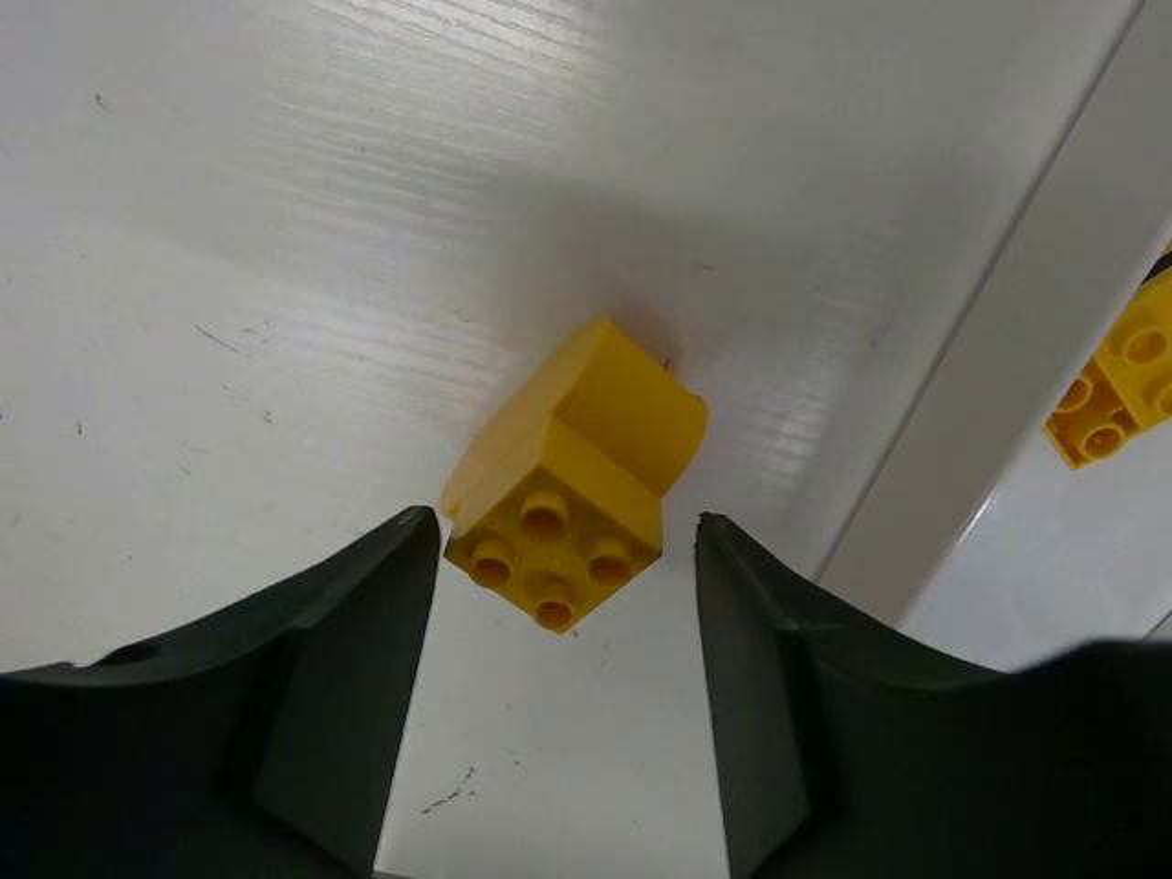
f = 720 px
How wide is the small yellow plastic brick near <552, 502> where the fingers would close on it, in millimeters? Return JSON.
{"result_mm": 60}
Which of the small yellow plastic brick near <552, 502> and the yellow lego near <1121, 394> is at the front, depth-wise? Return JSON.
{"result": "small yellow plastic brick"}
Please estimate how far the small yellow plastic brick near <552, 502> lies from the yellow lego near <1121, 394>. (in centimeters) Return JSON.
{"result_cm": 12.6}
